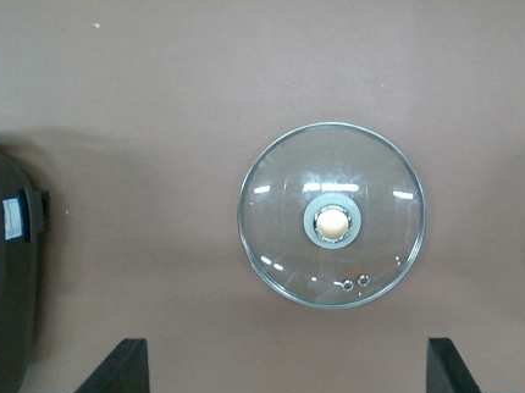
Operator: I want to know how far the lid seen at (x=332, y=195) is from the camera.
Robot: 59 centimetres.
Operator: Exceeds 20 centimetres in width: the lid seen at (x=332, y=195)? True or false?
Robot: True.
